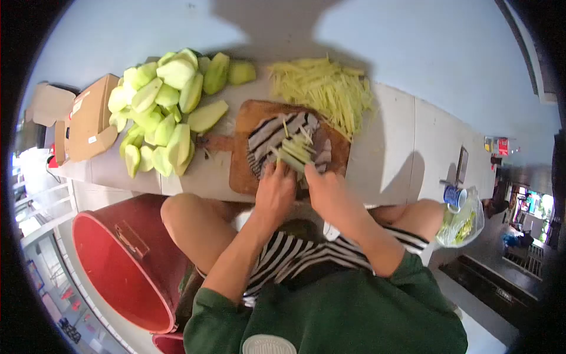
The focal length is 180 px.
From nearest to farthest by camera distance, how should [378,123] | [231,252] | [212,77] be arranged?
[231,252] < [212,77] < [378,123]

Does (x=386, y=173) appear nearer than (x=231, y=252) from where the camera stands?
No

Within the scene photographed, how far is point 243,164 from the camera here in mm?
423

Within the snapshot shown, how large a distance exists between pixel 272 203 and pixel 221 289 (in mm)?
184

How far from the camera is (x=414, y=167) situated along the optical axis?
0.53 metres

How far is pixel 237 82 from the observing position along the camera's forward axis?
0.40m

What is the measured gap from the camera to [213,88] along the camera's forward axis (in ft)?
1.25

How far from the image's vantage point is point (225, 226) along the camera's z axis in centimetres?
41.2

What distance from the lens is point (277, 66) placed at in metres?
0.41

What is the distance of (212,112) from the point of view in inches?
15.76

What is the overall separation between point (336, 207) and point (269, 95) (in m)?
0.32

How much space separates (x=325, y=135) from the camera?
1.423ft

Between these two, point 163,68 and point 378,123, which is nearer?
point 163,68

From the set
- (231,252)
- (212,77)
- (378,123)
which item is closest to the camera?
(231,252)

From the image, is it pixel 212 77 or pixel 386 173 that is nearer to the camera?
pixel 212 77

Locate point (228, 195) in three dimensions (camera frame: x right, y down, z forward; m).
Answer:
(-0.164, 0.053, 0.458)

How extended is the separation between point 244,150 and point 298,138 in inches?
5.19

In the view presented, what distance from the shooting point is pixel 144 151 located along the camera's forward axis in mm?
372

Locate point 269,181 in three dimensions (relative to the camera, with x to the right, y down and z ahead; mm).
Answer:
(-38, 11, 329)

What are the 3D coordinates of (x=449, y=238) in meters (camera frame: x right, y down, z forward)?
(0.831, 0.331, 0.628)

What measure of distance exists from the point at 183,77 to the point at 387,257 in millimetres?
589

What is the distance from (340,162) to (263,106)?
0.24 metres

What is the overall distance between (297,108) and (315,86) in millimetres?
73
